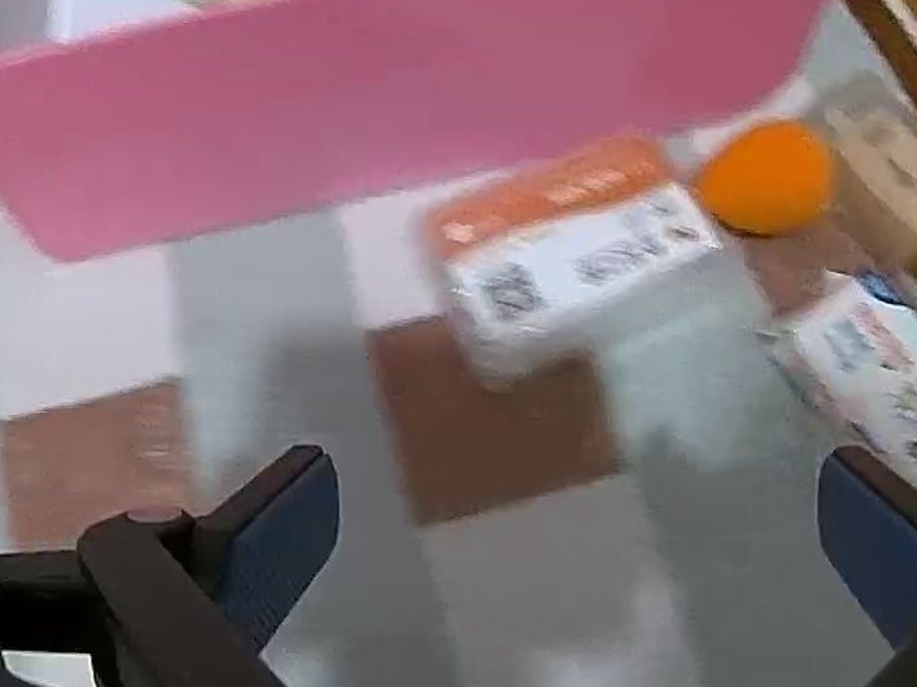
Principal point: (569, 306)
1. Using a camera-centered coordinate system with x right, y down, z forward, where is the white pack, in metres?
0.104, 0.050, 0.301
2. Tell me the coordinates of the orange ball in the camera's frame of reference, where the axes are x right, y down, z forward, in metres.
0.066, -0.017, 0.324
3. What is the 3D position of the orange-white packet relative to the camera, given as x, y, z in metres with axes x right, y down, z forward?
0.002, 0.006, 0.305
